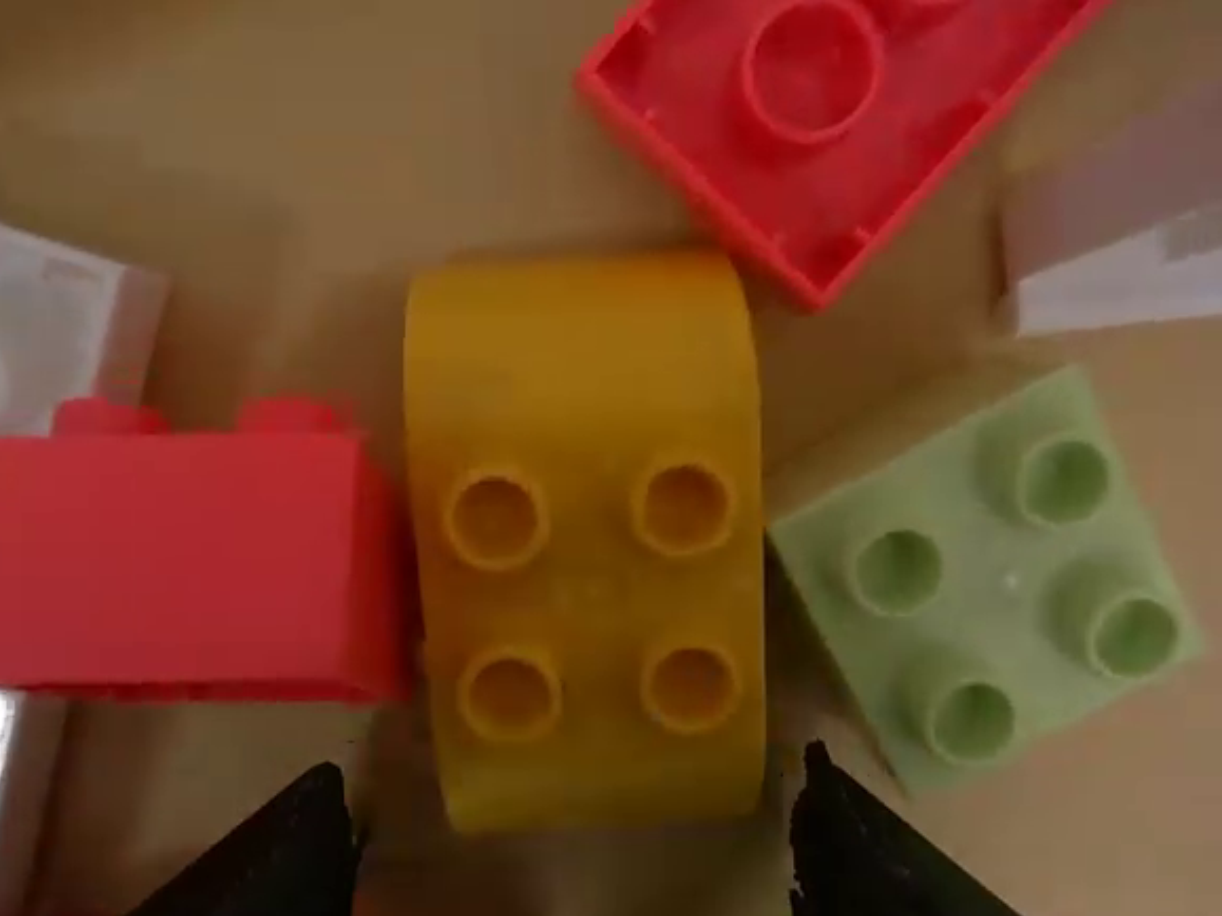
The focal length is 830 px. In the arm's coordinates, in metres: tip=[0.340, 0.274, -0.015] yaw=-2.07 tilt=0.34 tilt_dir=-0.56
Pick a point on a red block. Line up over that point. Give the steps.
Red block: at (167, 566)
Where the gripper would land: (568, 813)
Offset right in the image: about -0.033 m
Offset up in the image: about 0.034 m
Image right, in the arm's axes = (cos(yaw), sin(yaw)) = (cos(-2.07), sin(-2.07)) = (-0.479, -0.878)
Image up, in the arm's axes = (-sin(yaw), cos(yaw)) = (0.878, -0.479)
Move = offset right * image right + offset up * image up = -0.033 * (-0.479, -0.878) + 0.034 * (0.878, -0.479) = (0.046, 0.013) m
Target = tip + move = (0.340, 0.274) + (0.046, 0.013) = (0.386, 0.287) m
Length of the move = sqrt(0.046^2 + 0.013^2) = 0.048 m
Lined up before the move (within 0.02 m)? 0.048 >= 0.02, so no
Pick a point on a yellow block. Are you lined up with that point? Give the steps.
Yellow block: at (598, 549)
Where the gripper would land: (568, 813)
Offset right in the image: about 0.002 m
Offset up in the image: about 0.034 m
Image right, in the arm's axes = (cos(yaw), sin(yaw)) = (cos(-2.07), sin(-2.07)) = (-0.479, -0.878)
Image up, in the arm's axes = (-sin(yaw), cos(yaw)) = (0.878, -0.479)
Move = offset right * image right + offset up * image up = 0.002 * (-0.479, -0.878) + 0.034 * (0.878, -0.479) = (0.029, -0.018) m
Target = tip + move = (0.340, 0.274) + (0.029, -0.018) = (0.369, 0.256) m
Length of the move = sqrt(0.029^2 + (-0.018)^2) = 0.034 m
Lined up (within 0.02 m)? 0.034 >= 0.02, so no
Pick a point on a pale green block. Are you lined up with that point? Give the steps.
Pale green block: at (990, 570)
Where the gripper would land: (568, 813)
Offset right in the image: about 0.039 m
Offset up in the image: about 0.031 m
Image right, in the arm's axes = (cos(yaw), sin(yaw)) = (cos(-2.07), sin(-2.07)) = (-0.479, -0.878)
Image up, in the arm's axes = (-sin(yaw), cos(yaw)) = (0.878, -0.479)
Move = offset right * image right + offset up * image up = 0.039 * (-0.479, -0.878) + 0.031 * (0.878, -0.479) = (0.009, -0.049) m
Target = tip + move = (0.340, 0.274) + (0.009, -0.049) = (0.349, 0.225) m
Length of the move = sqrt(0.009^2 + (-0.049)^2) = 0.050 m
Lined up (within 0.02 m)? 0.050 >= 0.02, so no
